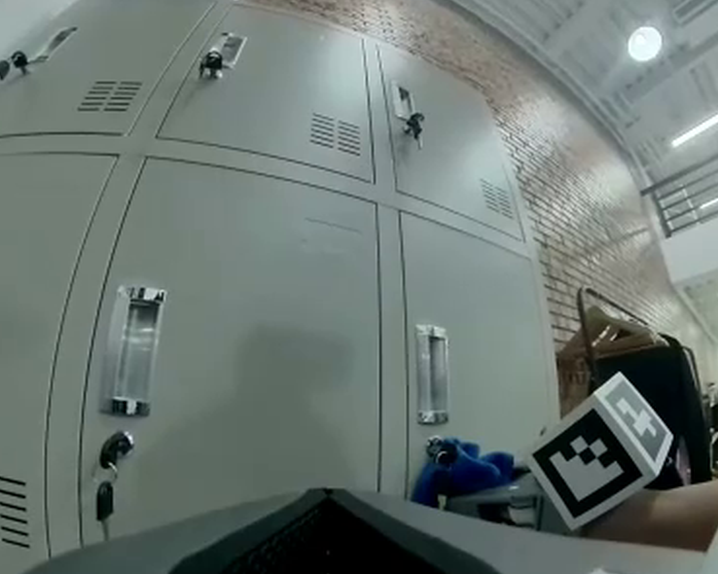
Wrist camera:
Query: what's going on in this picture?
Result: it's a close view of a bank of grey metal lockers with keys in their locks, next to a brick wall, with an arm and a black and white marker cube at the lower right.
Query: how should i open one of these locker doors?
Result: turn the key, then pull gently
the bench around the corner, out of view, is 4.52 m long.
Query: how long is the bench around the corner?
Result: the bench is 4.52 m long.
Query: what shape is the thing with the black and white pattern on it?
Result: a cube
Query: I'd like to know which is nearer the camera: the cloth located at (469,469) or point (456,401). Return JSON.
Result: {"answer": "cloth located at (469,469)"}
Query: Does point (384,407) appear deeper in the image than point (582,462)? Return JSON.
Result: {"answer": true}
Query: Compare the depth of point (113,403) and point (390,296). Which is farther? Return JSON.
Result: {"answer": "point (390,296)"}
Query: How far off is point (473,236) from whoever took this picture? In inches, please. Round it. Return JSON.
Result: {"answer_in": 17}
